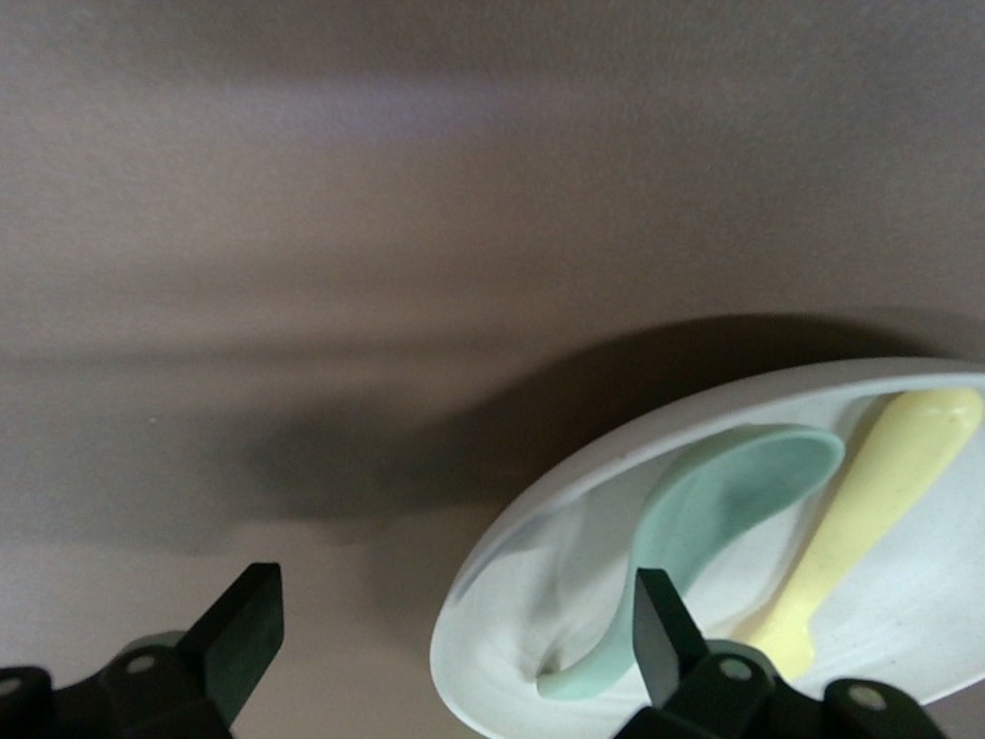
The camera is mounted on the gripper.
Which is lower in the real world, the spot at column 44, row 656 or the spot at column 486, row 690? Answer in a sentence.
Of the spot at column 44, row 656 and the spot at column 486, row 690, the spot at column 44, row 656 is lower.
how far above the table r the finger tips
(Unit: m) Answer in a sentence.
To bring its tips level with the table, the hand must descend 0.017 m.
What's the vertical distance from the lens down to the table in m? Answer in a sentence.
The camera is 0.105 m above the table.
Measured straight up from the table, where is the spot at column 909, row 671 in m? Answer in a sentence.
Measured up from the table, the spot at column 909, row 671 is at 0.019 m.
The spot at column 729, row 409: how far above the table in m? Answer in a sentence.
Relative to the table, the height of the spot at column 729, row 409 is 0.018 m.
